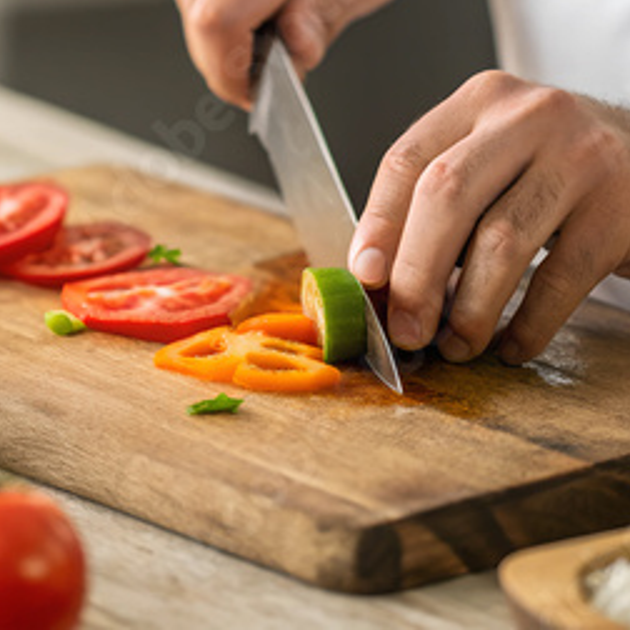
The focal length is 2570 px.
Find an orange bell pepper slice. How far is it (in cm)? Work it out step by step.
Position in the image: (251, 361)
Endpoints: (158, 351), (341, 373)
Apparent size = sqrt((341 - 158)**2 + (373 - 351)**2) = 184 px
Real size ~ 7.1 cm
Distance = focal length * real size / apparent size = 2570 * 7.1 / 184 = 99.2 cm
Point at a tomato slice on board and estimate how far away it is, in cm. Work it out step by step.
Position in the image: (156, 301)
Endpoints: (63, 303), (248, 293)
Apparent size = sqrt((248 - 63)**2 + (303 - 293)**2) = 185 px
Real size ~ 7.6 cm
Distance = focal length * real size / apparent size = 2570 * 7.6 / 185 = 105.6 cm
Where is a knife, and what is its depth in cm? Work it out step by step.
Position in the image: (308, 178)
Endpoints: (256, 33), (396, 391)
Apparent size = sqrt((396 - 256)**2 + (391 - 33)**2) = 384 px
Real size ~ 16.5 cm
Distance = focal length * real size / apparent size = 2570 * 16.5 / 384 = 110.4 cm
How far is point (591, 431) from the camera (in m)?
0.947
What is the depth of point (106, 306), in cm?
105.1
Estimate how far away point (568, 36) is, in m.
1.173
